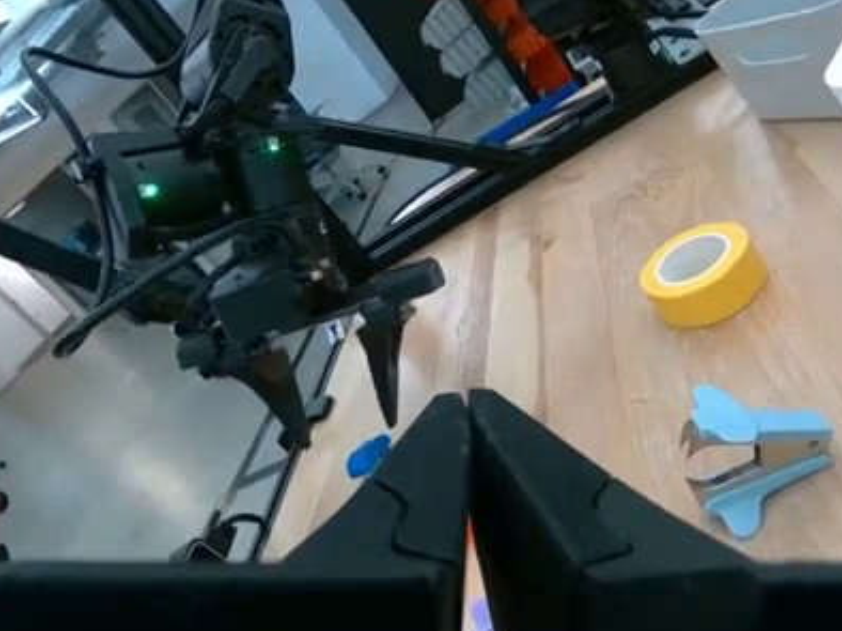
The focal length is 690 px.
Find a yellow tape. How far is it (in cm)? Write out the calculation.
Pixel: (706, 270)
Edges: (654, 304), (754, 247)
Apparent size = sqrt((754 - 654)**2 + (304 - 247)**2) = 115 px
Physical size ~ 5.8 cm
Distance from the camera = focal length * physical size / apparent size = 690 * 5.8 / 115 = 34.8 cm
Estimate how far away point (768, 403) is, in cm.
30.7
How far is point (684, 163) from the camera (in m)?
0.528
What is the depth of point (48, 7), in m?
4.339
